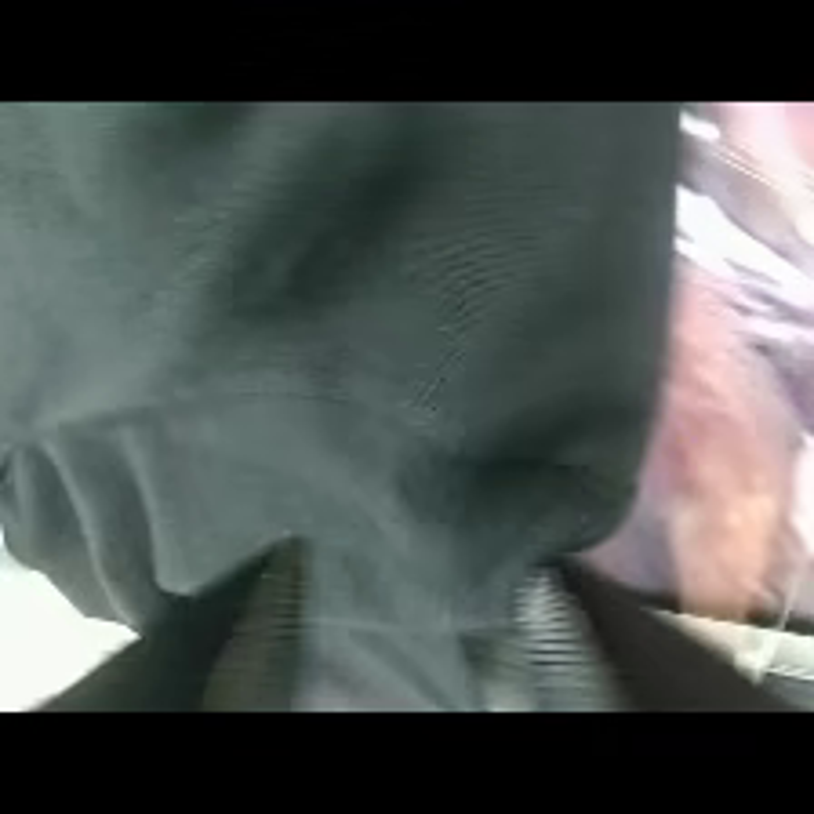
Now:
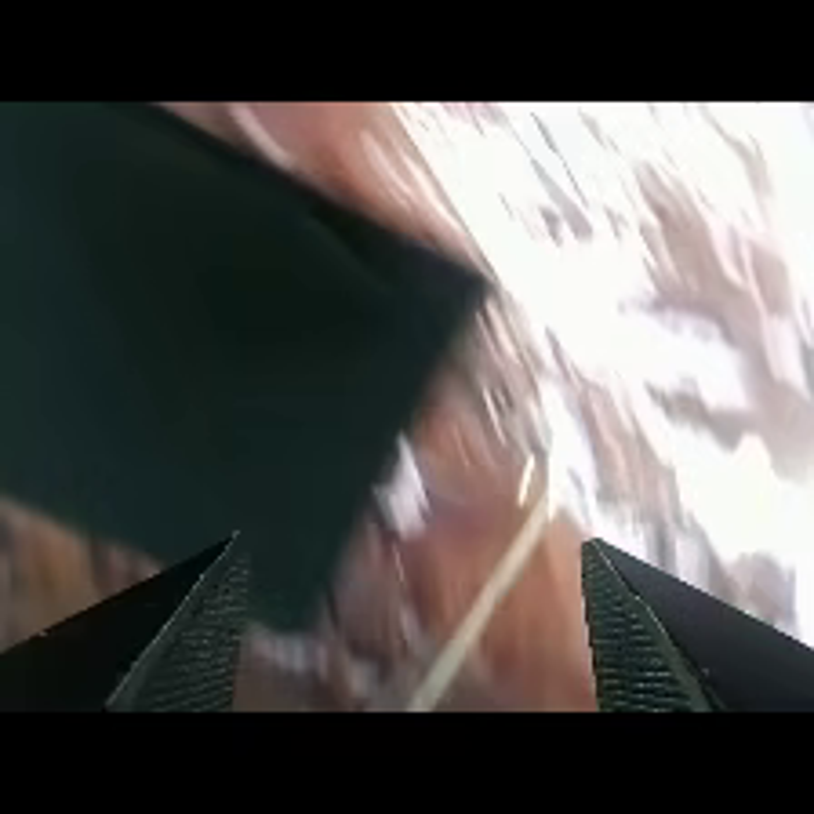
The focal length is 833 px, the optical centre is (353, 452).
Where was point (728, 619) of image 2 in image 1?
on the gripper
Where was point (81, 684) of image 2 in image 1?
on the gripper
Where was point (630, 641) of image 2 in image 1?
on the gripper
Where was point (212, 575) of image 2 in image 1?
on the gripper
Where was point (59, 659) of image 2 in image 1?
on the gripper
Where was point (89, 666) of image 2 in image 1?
on the gripper
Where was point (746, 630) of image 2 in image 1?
on the gripper
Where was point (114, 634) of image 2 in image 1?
on the gripper
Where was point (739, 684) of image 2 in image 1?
on the gripper
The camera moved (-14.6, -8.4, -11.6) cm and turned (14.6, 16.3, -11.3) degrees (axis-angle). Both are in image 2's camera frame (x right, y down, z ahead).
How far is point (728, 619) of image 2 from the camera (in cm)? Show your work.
In image 1: it moves with the camera, so can't triangulate
Depth by eye ≈ 13.1 cm
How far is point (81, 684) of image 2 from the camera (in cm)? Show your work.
In image 1: it moves with the camera, so can't triangulate
Depth by eye ≈ 11.1 cm
